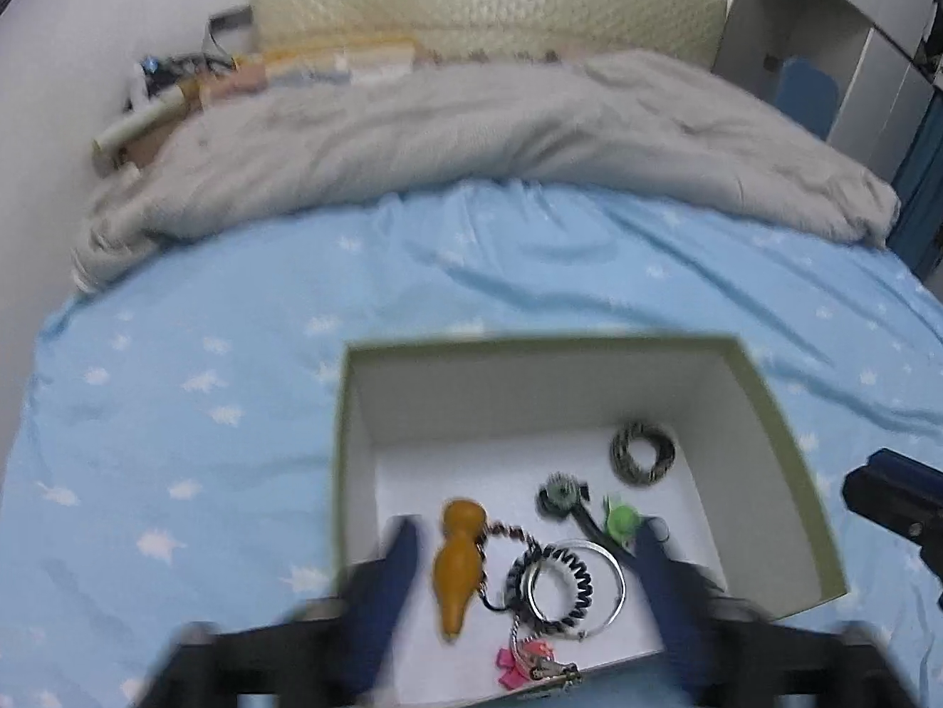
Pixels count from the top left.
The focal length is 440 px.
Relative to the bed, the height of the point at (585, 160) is 48 millimeters.
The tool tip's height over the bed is 149 millimeters.
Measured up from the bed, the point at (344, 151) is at 66 millimeters.
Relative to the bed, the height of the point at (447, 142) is 63 millimeters.
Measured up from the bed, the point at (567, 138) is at 73 millimeters.
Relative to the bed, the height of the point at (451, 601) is 18 millimeters.
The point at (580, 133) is 82 millimeters above the bed.
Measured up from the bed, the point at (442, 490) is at 0 millimeters.
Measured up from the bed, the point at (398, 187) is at 18 millimeters.
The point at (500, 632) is 0 millimeters above the bed.
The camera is 275 millimeters above the bed.
